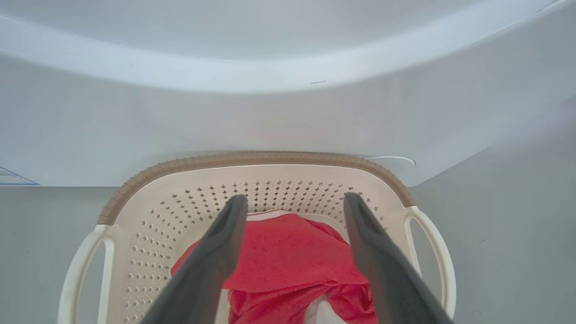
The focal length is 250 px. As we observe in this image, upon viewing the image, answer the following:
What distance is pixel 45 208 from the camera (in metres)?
0.318

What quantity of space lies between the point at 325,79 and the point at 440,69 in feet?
0.270

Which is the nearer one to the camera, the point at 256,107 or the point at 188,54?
the point at 188,54

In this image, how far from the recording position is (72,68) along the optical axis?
157 mm

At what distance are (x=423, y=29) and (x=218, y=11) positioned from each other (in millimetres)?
123

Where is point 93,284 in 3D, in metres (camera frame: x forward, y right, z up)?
(0.251, -0.203, -0.128)

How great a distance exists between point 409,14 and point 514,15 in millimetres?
60

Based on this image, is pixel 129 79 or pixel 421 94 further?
pixel 421 94

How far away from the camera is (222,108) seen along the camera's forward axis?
0.654 ft

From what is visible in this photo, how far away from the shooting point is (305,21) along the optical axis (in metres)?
0.156

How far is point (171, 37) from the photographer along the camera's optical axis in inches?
6.28

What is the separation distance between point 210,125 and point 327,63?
0.361 ft

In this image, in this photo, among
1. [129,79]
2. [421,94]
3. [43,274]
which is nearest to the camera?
[129,79]

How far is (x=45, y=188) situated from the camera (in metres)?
0.328

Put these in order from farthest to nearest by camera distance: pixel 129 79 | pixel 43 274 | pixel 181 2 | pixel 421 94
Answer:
pixel 43 274 > pixel 421 94 > pixel 129 79 > pixel 181 2

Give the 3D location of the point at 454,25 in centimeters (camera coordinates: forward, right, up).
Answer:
(14.5, 9.8, 8.1)

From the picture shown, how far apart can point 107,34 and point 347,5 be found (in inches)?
5.68

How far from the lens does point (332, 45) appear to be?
16.8 cm

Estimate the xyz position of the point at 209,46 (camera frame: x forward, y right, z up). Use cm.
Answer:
(16.7, -5.0, 7.4)

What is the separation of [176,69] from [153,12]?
0.118 ft

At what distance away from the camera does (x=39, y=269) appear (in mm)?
290

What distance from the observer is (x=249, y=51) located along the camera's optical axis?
0.171 meters
